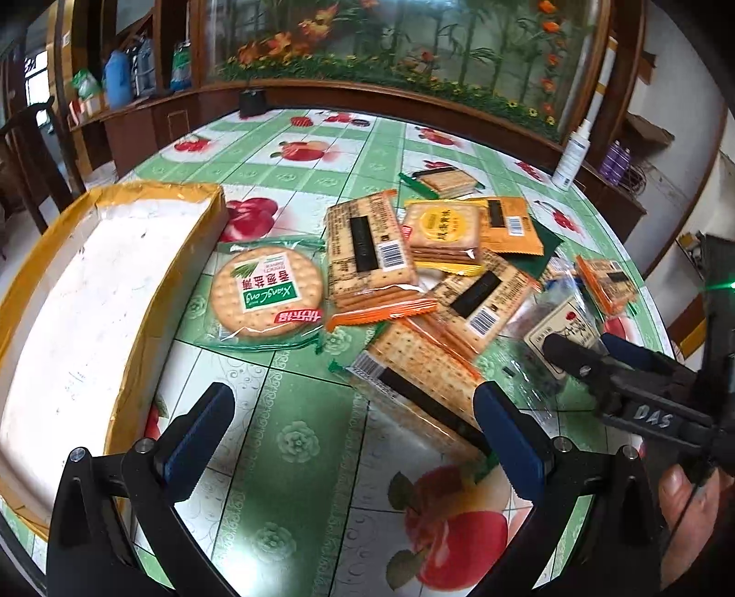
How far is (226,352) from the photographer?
15.6cm

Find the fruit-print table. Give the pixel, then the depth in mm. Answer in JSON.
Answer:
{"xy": [294, 441], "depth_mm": 131}

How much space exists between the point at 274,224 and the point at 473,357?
0.19m

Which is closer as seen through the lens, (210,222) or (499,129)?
(210,222)

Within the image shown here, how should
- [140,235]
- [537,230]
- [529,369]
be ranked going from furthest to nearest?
[537,230] → [140,235] → [529,369]

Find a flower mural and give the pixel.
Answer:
(413,60)

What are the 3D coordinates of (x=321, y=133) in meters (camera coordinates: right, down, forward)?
(-0.073, -0.275, 0.410)

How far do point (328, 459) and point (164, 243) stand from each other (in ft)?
0.72

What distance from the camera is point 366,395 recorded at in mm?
155

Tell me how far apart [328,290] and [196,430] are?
0.430ft

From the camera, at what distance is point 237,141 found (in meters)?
0.36

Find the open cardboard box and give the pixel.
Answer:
[91,303]

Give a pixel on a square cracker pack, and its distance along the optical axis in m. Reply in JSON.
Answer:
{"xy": [423, 381], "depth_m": 0.145}

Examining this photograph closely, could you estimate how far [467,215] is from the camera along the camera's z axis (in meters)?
0.23

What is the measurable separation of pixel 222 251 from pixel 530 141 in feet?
4.47

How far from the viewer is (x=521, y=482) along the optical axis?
6.3 cm

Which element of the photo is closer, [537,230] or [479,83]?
[537,230]

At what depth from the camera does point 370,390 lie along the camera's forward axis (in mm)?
142

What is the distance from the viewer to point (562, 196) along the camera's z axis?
44.7cm

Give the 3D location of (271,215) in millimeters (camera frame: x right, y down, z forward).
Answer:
(-89, -78, 245)

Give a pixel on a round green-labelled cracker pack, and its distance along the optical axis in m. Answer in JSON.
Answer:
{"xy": [266, 292], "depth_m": 0.168}

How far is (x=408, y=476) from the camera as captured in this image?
0.417 feet
